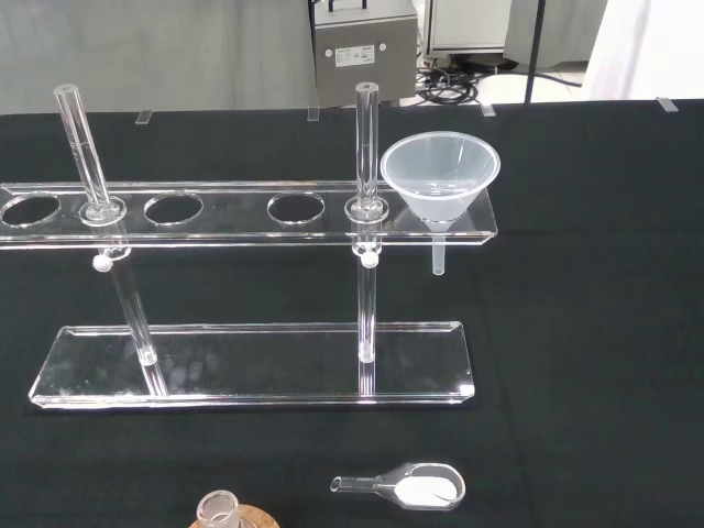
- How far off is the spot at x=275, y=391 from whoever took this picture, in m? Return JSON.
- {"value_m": 0.62}
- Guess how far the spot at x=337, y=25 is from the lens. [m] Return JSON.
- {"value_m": 1.70}
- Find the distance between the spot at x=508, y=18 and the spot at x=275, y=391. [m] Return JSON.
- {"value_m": 1.97}
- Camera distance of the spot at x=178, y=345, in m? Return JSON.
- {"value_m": 0.67}
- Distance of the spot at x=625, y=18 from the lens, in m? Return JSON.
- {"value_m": 1.64}
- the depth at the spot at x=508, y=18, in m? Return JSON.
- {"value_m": 2.25}
